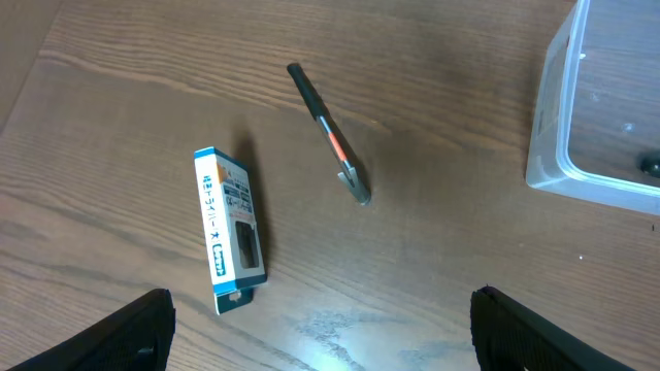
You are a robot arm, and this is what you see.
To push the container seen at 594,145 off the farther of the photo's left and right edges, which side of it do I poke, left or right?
Right.
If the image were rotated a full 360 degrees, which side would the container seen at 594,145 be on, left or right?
Right.
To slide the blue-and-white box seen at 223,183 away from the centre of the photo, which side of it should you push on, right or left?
Right.
